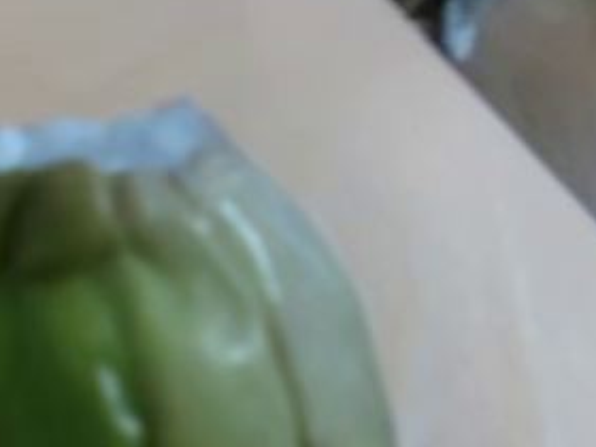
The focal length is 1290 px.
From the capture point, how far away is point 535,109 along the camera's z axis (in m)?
2.253

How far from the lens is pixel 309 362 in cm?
8.6

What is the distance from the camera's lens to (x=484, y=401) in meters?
0.561

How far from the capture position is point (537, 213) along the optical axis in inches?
27.01

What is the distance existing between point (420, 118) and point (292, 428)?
60.3 cm

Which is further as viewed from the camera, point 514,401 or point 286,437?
point 514,401

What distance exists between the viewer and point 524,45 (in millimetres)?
2374

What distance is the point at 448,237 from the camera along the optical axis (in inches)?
24.57

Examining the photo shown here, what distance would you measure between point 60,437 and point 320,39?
0.605 meters

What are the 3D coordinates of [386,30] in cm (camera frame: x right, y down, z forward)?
(4.7, -10.4, 71.7)

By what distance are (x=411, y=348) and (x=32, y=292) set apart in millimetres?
483

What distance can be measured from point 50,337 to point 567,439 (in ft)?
1.728

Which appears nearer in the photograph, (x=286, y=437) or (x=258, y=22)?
(x=286, y=437)

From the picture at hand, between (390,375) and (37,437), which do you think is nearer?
(37,437)

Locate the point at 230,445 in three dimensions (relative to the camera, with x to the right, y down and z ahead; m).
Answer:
(-0.004, 0.014, 0.079)

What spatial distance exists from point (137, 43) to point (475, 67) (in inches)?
66.53

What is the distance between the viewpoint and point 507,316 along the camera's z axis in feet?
2.007

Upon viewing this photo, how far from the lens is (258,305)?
0.084 metres

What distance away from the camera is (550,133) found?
7.331 ft

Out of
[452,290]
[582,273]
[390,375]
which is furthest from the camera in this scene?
[582,273]

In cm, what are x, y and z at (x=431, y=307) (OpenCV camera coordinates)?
(5.8, 3.7, 58.1)

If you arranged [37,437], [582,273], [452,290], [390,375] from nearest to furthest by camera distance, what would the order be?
[37,437]
[390,375]
[452,290]
[582,273]
